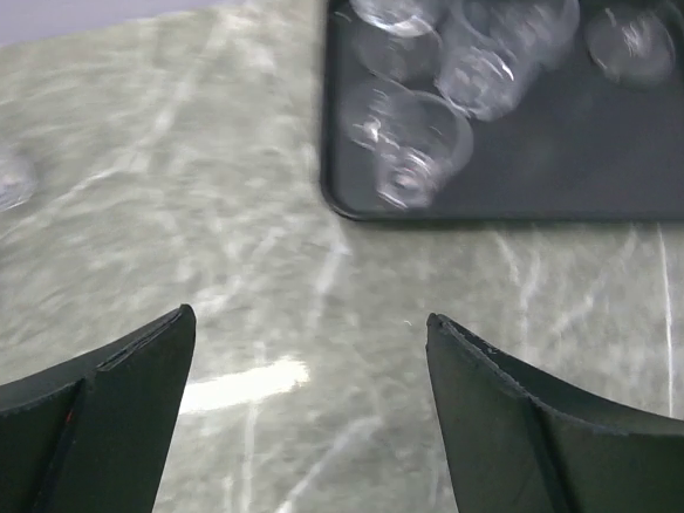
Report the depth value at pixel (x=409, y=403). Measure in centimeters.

32.4

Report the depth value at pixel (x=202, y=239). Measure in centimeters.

36.0

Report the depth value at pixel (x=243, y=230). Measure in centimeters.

36.3

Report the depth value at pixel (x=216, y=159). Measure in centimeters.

38.2

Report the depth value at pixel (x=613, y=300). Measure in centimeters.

34.8

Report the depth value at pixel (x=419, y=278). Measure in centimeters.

35.2

